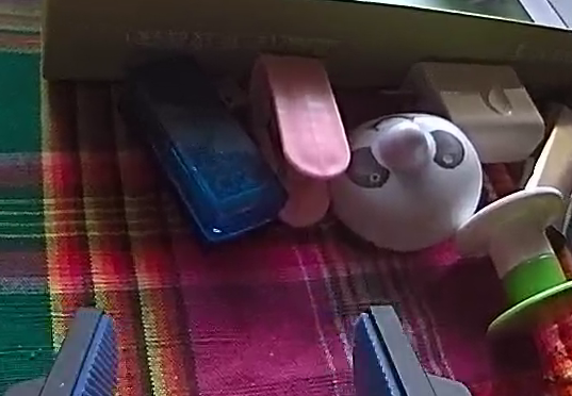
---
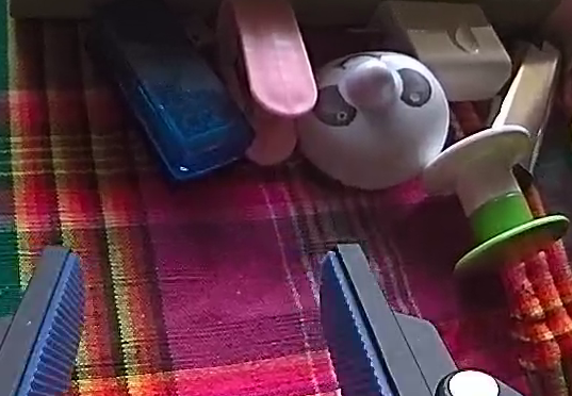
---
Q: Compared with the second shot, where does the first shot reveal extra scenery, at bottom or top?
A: top
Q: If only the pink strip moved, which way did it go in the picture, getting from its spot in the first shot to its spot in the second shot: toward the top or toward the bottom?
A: toward the top
